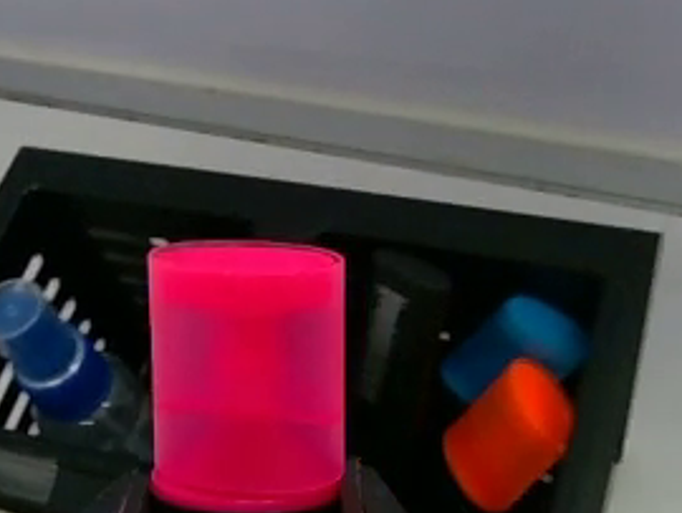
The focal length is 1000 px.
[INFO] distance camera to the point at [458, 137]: 47 centimetres
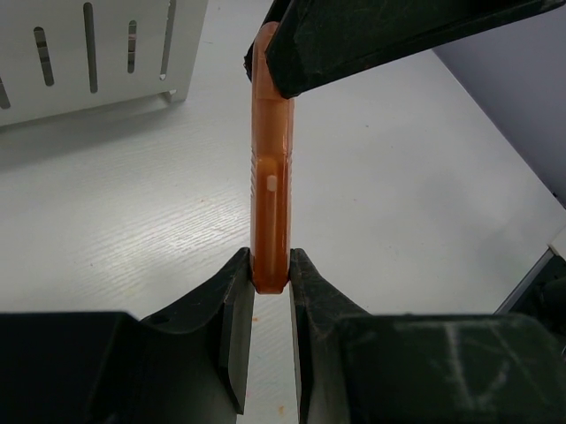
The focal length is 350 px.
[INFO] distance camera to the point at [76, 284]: 25 centimetres
